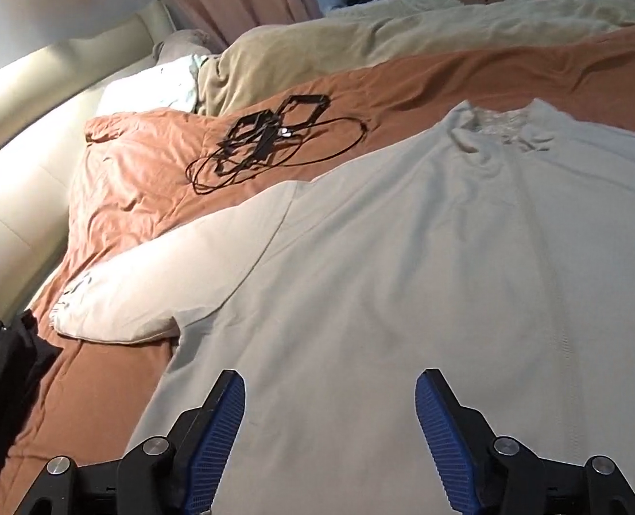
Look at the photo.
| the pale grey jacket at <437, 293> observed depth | 28 centimetres. |
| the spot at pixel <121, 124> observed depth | 89 centimetres. |
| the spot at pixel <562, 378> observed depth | 18 centimetres. |
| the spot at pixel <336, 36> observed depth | 89 centimetres. |
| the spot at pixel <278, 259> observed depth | 40 centimetres. |
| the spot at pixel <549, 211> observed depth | 30 centimetres. |
